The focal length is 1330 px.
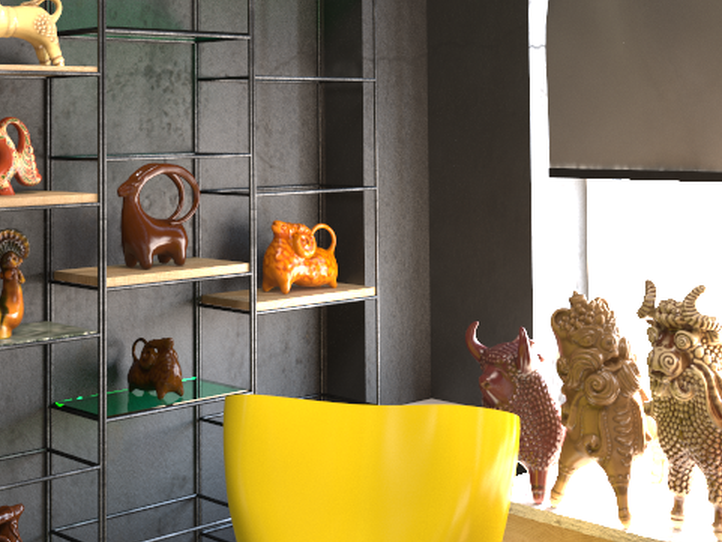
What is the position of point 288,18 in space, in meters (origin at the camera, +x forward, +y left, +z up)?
(4.18, 0.23, 0.80)

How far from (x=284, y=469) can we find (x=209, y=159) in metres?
1.38

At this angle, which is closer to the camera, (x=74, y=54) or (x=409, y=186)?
(x=74, y=54)

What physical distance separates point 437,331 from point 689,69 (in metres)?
1.29

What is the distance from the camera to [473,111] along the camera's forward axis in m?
4.25

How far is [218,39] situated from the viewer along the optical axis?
3841 millimetres

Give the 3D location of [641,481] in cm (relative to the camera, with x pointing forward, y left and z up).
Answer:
(359, -73, -54)

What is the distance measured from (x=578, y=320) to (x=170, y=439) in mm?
1386

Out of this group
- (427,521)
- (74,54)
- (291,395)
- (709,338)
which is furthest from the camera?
(291,395)

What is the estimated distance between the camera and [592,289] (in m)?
4.32

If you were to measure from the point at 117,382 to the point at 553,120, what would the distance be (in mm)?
1494

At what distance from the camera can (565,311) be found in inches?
127

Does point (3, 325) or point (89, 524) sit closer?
point (3, 325)

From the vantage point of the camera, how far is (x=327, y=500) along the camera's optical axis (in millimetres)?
2891

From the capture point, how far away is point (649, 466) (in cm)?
366

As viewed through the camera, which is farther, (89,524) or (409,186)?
(409,186)

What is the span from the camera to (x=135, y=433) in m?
3.92

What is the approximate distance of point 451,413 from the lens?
2.79 m

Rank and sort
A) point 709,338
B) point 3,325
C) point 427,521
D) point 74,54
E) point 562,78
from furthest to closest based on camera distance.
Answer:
point 562,78 → point 74,54 → point 3,325 → point 709,338 → point 427,521

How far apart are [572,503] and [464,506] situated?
0.71m

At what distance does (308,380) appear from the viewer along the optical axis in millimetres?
4362

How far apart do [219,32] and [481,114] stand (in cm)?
97

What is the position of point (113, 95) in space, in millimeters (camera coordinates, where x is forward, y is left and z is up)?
(3761, 707, 498)
